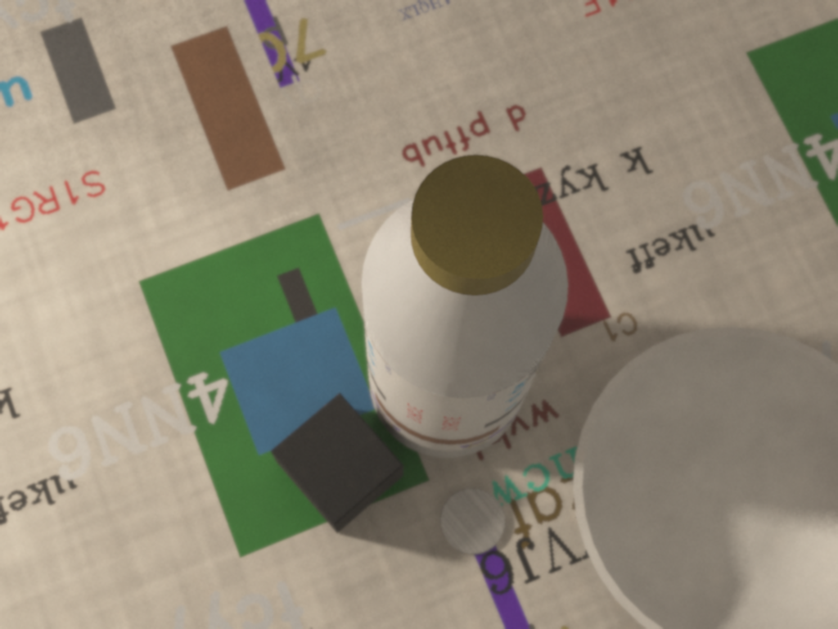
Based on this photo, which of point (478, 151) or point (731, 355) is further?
point (478, 151)

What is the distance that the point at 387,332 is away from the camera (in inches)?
12.86

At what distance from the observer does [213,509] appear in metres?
0.44

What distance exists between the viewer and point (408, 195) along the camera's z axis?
46.8 centimetres

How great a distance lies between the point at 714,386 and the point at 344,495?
0.13 meters

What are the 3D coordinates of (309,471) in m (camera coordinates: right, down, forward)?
(-0.036, 0.051, 0.414)

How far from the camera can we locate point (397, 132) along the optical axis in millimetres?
475

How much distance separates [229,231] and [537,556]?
0.16 metres

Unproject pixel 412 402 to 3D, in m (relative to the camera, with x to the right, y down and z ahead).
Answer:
(-0.002, 0.026, 0.367)

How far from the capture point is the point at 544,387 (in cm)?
45.0

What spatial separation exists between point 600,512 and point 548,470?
2.8 centimetres

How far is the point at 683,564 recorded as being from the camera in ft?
1.41

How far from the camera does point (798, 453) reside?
43.9 centimetres

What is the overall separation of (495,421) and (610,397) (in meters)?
0.04

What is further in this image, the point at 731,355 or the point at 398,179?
the point at 398,179

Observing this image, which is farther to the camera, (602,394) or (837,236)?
(837,236)

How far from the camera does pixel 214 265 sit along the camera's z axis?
0.46 meters

